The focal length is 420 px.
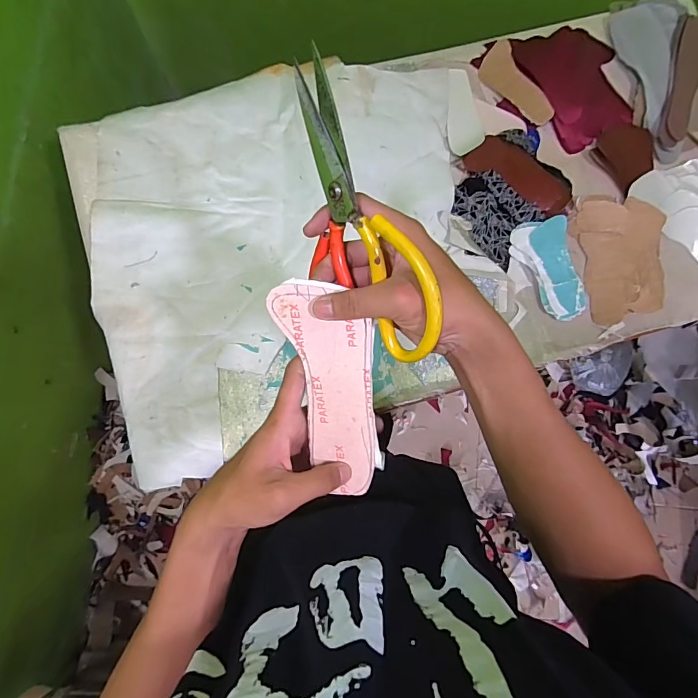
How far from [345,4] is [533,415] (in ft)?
3.984

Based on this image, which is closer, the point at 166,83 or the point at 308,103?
the point at 308,103

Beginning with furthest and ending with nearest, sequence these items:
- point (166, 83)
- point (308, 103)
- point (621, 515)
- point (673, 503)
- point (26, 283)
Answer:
point (673, 503) → point (166, 83) → point (26, 283) → point (621, 515) → point (308, 103)

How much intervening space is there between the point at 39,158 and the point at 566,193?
1.027m

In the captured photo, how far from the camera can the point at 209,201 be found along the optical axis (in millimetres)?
702

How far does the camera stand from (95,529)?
4.207 ft

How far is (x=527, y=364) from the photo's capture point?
298 mm

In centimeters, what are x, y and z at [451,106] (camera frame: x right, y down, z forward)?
(17.9, -42.2, 72.5)

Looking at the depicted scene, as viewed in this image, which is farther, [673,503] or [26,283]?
[673,503]

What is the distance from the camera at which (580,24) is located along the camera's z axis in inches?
31.12

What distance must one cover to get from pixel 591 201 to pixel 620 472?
45.43 inches

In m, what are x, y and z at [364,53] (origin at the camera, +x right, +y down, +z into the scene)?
(0.042, -0.823, 1.157)

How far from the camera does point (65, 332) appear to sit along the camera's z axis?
1028 millimetres

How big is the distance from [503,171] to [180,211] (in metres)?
0.553

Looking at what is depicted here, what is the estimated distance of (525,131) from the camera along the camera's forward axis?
0.747m

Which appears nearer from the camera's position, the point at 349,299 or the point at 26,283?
the point at 349,299

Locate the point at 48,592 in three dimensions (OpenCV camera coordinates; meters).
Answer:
(-0.776, 0.628, 1.072)

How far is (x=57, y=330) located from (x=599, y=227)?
1.176m

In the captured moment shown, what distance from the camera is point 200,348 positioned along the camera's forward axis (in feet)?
2.219

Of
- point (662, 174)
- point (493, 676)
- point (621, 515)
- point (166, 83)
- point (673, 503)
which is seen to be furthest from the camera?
point (673, 503)

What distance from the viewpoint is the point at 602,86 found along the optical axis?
2.464 ft

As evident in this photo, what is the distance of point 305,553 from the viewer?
0.340 metres

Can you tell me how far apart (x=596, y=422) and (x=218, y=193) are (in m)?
1.445
